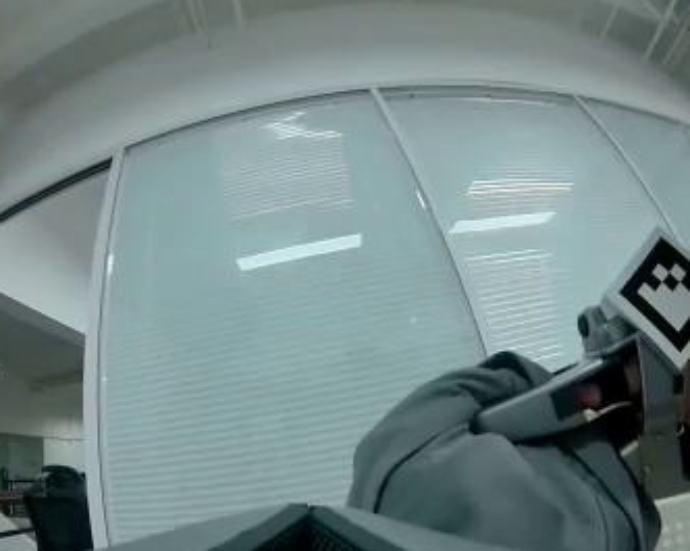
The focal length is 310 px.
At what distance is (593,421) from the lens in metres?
0.160

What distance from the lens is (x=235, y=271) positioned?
88.8 cm

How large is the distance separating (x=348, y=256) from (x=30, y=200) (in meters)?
1.565

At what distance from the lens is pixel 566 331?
2.670ft

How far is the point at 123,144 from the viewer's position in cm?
119.3

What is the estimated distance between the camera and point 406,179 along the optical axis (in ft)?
3.491

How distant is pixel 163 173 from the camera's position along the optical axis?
3.643 feet

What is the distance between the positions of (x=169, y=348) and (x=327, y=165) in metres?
0.781

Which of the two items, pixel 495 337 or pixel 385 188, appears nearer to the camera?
pixel 495 337

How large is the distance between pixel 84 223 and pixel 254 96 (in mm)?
1387

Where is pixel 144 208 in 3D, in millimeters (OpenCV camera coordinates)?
(-708, -273, 1025)

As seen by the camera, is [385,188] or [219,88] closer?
[385,188]

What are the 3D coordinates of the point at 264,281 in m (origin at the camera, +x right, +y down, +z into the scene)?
(-0.223, 0.013, 0.871)

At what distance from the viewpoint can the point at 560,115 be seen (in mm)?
1359

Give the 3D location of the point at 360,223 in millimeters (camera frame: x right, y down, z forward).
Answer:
(47, -157, 969)

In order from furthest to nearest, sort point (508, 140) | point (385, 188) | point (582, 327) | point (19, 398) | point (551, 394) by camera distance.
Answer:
point (19, 398), point (508, 140), point (385, 188), point (582, 327), point (551, 394)

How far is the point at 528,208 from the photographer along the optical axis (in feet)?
3.381

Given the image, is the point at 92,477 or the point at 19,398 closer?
the point at 92,477

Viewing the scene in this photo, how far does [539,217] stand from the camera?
3.330 ft

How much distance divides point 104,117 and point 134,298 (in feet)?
3.865

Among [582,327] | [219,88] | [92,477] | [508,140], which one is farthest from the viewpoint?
[219,88]

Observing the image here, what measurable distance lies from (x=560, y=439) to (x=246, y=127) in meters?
1.367

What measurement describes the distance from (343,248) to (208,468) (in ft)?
2.306
